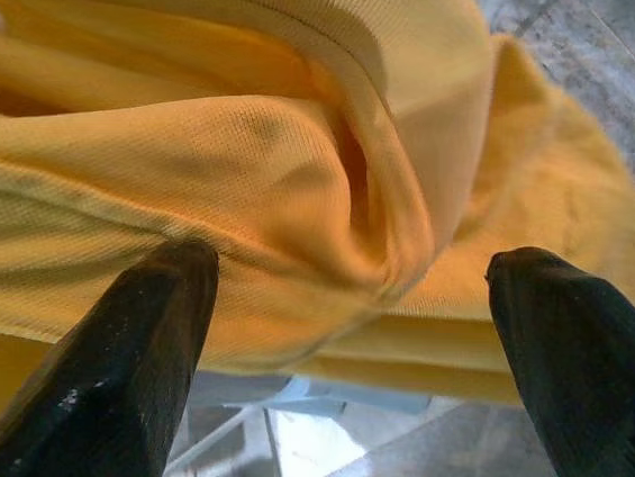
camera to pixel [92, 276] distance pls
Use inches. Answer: Around 3.8 in.
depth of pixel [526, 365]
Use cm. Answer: Around 8.9 cm.
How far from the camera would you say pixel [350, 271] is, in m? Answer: Around 0.112 m.
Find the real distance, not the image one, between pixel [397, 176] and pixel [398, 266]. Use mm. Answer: Around 23 mm.
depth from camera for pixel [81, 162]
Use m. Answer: Around 0.086 m.
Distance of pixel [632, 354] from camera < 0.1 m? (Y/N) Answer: Y.
